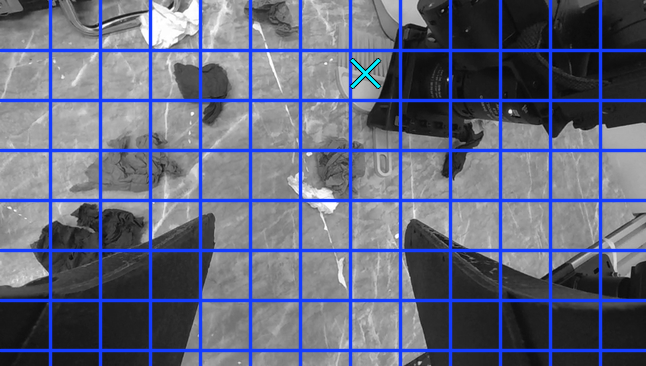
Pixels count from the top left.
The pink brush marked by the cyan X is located 31.5 cm from the end effector's fingertips.
